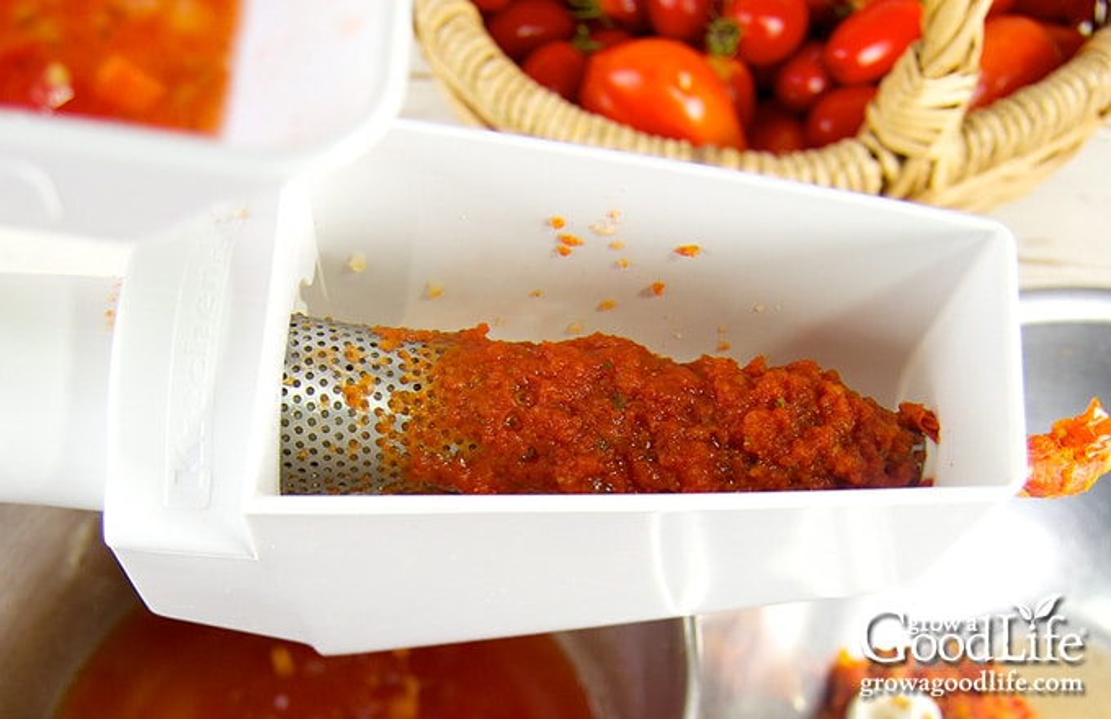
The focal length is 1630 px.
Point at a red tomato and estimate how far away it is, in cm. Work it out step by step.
Position in the image: (662, 92)
Opposite edges: (587, 62), (742, 129)
Apparent span = √((742 - 587)² + (129 - 62)²) = 169 px
Physical span ≈ 6.5 cm
Depth = focal length × physical span / apparent span = 1630 × 6.5 / 169 = 62.7 cm
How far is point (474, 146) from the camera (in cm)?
49.5
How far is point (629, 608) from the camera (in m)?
0.516
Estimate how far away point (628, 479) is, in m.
0.506
